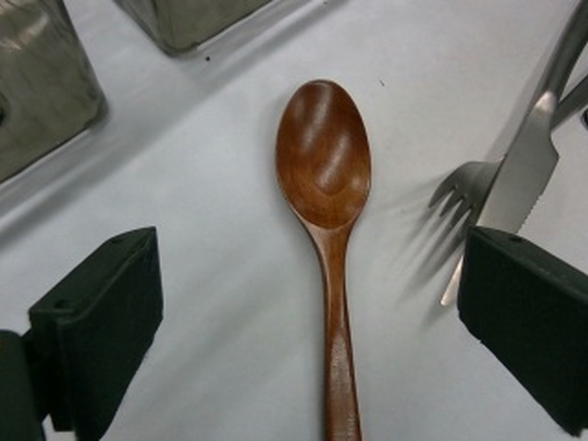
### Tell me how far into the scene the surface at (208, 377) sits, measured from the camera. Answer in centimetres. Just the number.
14.9

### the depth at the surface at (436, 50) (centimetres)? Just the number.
21.5

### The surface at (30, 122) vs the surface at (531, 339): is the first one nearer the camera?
No

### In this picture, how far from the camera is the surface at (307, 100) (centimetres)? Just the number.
17.1

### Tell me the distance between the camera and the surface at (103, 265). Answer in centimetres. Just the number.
7.6

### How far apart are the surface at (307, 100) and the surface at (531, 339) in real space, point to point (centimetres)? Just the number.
12.5

